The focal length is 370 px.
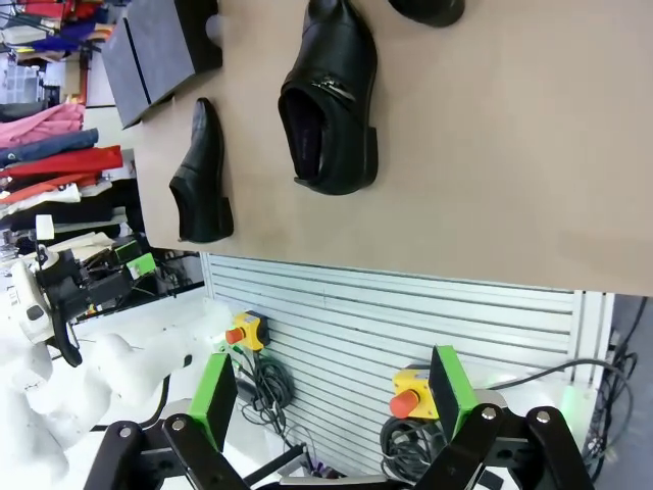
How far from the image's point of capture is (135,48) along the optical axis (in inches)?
25.99

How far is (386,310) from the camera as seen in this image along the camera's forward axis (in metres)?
0.653

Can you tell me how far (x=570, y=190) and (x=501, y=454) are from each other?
0.294 m

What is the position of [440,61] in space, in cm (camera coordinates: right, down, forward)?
(12.2, -20.4, 34.9)

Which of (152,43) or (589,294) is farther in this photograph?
(152,43)

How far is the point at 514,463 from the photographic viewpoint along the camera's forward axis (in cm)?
8.6

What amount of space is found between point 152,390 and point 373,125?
783 millimetres

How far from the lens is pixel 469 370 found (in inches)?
21.74

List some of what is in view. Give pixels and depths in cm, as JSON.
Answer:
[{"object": "stand", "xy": [154, 45], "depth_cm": 61.1}]

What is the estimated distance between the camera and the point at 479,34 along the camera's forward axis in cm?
31.1

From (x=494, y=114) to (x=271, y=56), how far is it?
356mm

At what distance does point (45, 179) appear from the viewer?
1.511 meters

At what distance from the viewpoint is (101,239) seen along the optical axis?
1778mm

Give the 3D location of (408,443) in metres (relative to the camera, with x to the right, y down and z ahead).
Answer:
(0.159, 0.373, 0.645)

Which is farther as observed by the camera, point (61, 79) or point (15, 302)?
point (61, 79)

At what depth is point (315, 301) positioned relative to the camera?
78.2 cm

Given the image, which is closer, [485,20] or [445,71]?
[485,20]

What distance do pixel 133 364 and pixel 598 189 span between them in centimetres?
92.8
